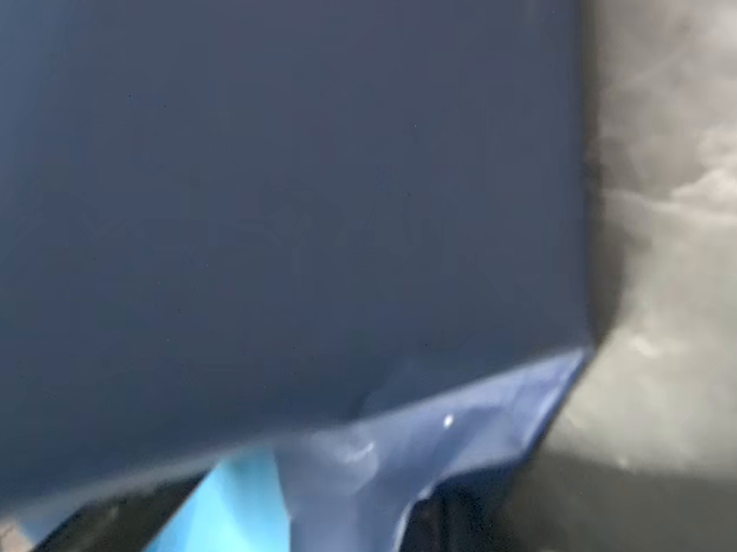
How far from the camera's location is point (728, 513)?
69 mm

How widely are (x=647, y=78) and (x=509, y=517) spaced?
67 millimetres

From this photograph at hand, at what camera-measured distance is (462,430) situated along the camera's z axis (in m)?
0.10

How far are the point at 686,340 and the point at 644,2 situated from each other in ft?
0.15

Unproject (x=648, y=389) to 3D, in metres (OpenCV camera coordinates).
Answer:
(0.038, 0.014, 0.077)

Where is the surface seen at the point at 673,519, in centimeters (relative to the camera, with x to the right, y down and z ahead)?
(3.9, 2.9, 7.4)

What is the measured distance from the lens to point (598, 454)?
0.08 metres

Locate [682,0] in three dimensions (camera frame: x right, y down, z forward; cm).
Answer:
(4.3, -3.5, 7.1)

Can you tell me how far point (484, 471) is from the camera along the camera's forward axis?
95 mm

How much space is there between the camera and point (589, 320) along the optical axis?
0.08 metres

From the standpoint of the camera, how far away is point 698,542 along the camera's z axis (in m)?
0.07

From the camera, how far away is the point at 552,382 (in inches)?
3.38

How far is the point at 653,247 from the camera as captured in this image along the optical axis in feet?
0.25

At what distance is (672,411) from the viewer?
74 millimetres
